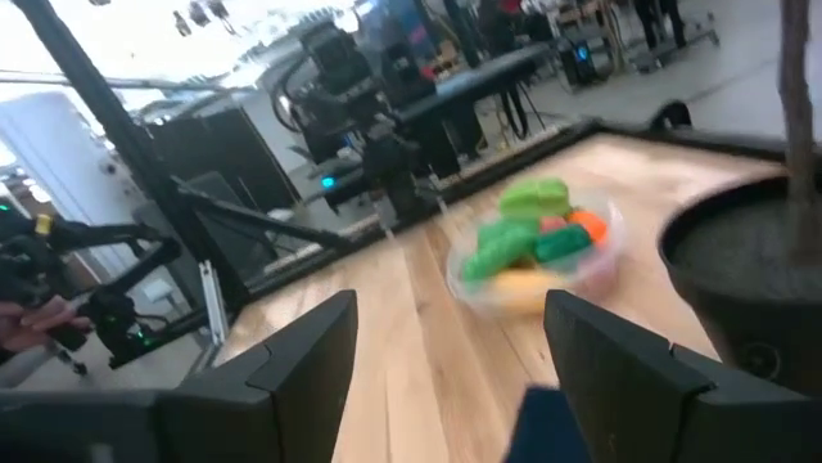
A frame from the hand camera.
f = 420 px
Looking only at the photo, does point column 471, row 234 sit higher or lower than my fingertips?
higher
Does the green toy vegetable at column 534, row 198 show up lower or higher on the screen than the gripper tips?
higher
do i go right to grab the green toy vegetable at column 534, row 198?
yep
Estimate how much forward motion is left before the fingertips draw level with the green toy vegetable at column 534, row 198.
about 328 mm
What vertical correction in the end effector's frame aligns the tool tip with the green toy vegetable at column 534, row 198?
down by 63 mm
